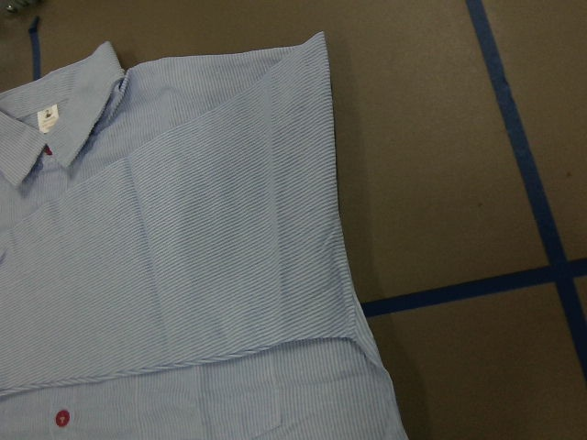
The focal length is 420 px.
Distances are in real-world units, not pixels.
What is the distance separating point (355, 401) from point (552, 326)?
12.9 centimetres

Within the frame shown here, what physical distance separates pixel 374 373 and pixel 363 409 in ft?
0.08

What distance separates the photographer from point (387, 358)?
278 mm

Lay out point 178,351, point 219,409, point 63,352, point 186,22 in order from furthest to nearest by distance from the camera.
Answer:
1. point 186,22
2. point 63,352
3. point 178,351
4. point 219,409

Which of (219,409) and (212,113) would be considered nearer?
(219,409)

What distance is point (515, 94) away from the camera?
0.28m

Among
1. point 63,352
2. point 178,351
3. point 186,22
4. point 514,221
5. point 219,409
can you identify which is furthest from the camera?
point 186,22

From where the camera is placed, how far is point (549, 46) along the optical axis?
0.28m

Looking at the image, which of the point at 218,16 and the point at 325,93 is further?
the point at 218,16

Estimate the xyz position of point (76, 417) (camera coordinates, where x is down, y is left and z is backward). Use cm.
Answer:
(16.0, 17.5, -33.9)

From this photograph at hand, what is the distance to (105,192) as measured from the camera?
0.37 m

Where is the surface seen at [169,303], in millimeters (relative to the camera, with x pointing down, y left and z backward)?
(66, 98, -330)

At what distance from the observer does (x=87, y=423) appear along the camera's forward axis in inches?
13.16

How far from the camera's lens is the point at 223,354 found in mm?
305

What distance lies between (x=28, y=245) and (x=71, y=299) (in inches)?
2.91

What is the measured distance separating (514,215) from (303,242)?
139 mm

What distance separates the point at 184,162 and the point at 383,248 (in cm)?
17.7

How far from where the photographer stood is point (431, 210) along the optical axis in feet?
0.94

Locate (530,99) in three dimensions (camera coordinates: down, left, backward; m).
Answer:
(-0.079, -0.157, -0.281)

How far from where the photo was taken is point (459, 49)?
11.89 inches

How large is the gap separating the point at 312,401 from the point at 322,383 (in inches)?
0.55

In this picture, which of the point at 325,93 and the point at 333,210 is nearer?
the point at 333,210

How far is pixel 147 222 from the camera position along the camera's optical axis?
35.1 centimetres
